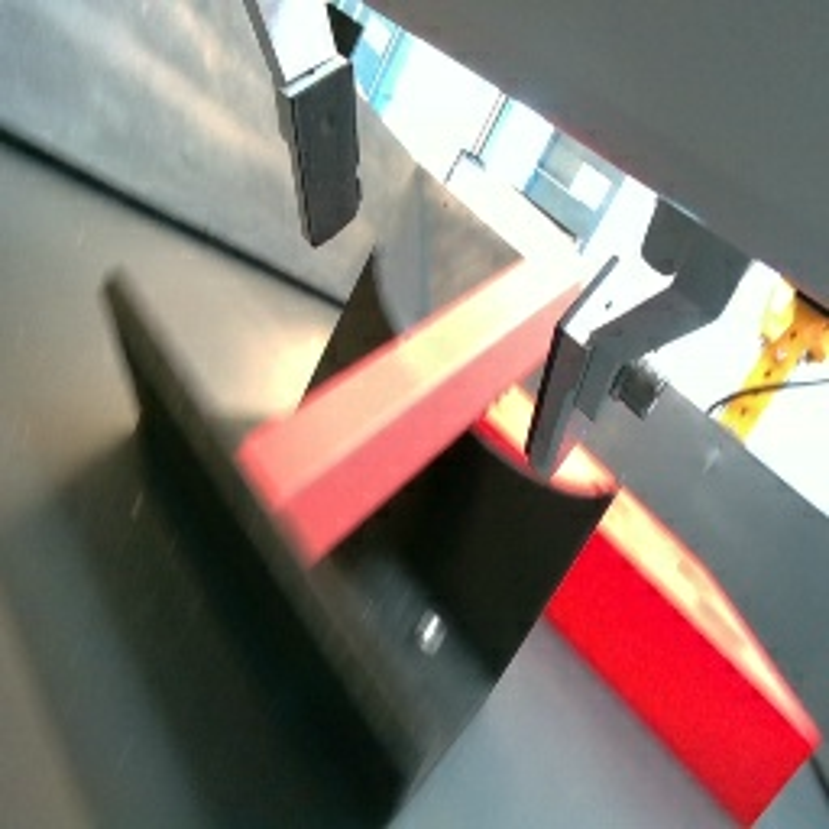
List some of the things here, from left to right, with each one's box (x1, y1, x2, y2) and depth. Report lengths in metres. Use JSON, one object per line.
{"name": "black metal bracket", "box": [107, 262, 609, 797], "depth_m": 0.181}
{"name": "red rectangular block", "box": [236, 262, 580, 567], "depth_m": 0.136}
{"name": "red rectangular block", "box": [476, 389, 819, 826], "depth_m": 0.259}

